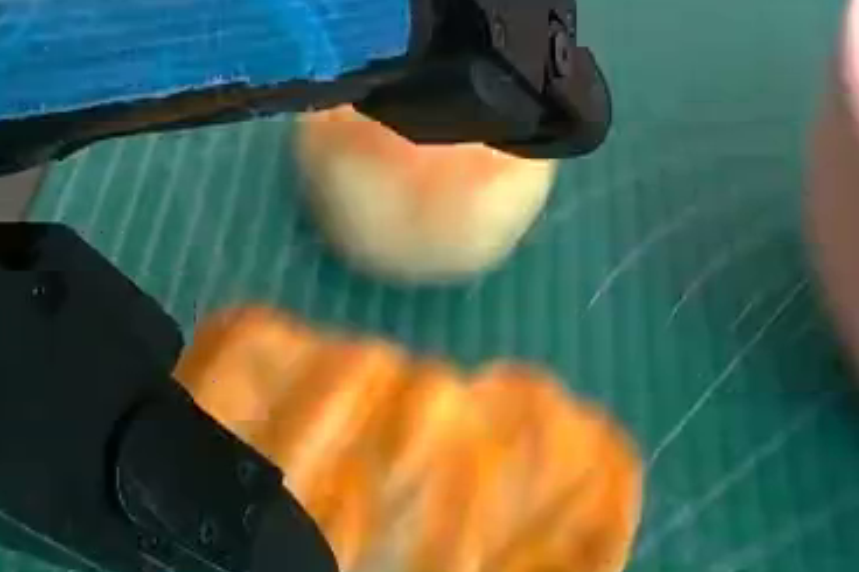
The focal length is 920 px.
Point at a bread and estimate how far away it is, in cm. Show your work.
Location: (414, 213)
Endpoints: (298, 174), (524, 234)
Size in the image = √((524 - 298)² + (234 - 174)²) = 234 px
Real size ≈ 6.5 cm
Distance = focal length · real size / size in the image = 920 · 6.5 / 234 = 25.6 cm
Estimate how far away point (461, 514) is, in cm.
18.5
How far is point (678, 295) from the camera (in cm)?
27.7
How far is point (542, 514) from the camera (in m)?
0.189
